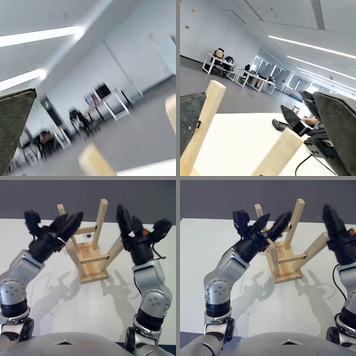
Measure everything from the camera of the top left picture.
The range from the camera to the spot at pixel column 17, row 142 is 8.8 cm.
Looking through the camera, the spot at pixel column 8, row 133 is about 8.2 cm away.
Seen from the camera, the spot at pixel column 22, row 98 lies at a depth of 9.2 cm.
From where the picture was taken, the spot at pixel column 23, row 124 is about 9.2 cm away.
